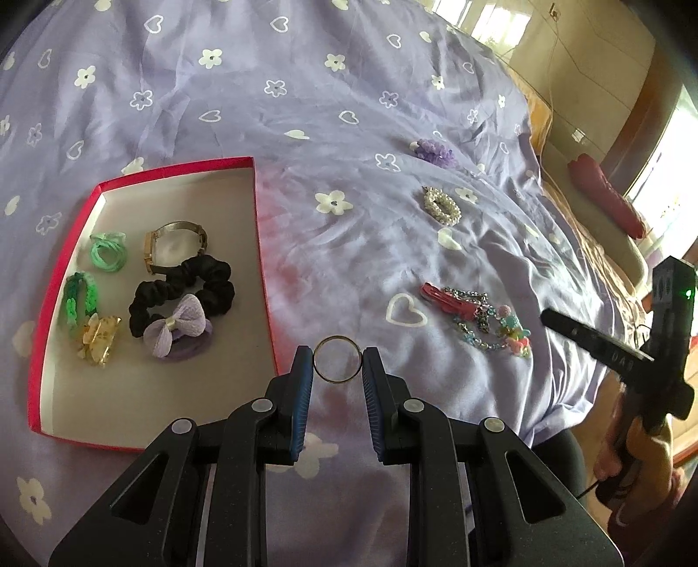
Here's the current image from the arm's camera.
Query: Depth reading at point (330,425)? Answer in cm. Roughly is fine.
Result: Close to 16cm.
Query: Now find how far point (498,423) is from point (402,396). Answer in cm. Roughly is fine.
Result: It's about 3cm.
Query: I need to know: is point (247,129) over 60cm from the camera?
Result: No.
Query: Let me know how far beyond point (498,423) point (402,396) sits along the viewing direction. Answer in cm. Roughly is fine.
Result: 2cm farther.
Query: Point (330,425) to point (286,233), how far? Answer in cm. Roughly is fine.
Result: Looks like 17cm.
